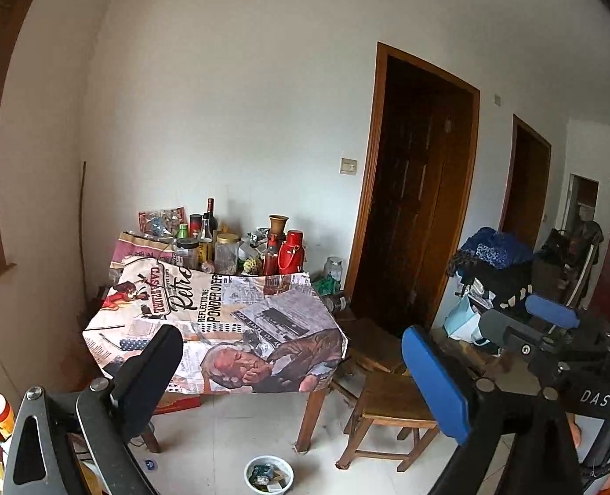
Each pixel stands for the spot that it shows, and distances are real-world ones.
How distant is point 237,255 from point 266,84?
81.6 cm

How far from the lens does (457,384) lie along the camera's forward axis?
81mm

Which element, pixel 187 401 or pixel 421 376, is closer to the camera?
pixel 421 376

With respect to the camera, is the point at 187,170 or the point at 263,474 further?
the point at 187,170

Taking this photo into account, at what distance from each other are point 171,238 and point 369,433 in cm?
136.2

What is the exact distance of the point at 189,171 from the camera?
1.152 metres

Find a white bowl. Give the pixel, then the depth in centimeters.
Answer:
(269,478), 72.2 centimeters

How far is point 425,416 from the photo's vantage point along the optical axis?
2.467ft

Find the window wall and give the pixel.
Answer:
(35, 313)

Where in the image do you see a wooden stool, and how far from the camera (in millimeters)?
(389, 413), 776 millimeters

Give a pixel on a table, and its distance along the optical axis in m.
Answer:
[222, 320], 0.744 m

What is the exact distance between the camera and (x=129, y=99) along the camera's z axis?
0.947m

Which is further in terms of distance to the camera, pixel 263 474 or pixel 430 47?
pixel 430 47

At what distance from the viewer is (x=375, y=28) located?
3.597 feet

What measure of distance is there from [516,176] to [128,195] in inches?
107.68

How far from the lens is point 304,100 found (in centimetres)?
117.6

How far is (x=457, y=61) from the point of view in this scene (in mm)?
1252

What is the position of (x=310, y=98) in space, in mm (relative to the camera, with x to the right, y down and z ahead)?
(36, -729, 1180)

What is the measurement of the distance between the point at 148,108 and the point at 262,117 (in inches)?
21.98

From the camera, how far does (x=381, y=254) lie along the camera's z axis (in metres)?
2.377

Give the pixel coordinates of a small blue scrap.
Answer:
(150, 465)

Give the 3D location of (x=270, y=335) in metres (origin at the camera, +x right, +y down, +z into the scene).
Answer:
(-0.093, 0.241, 0.713)
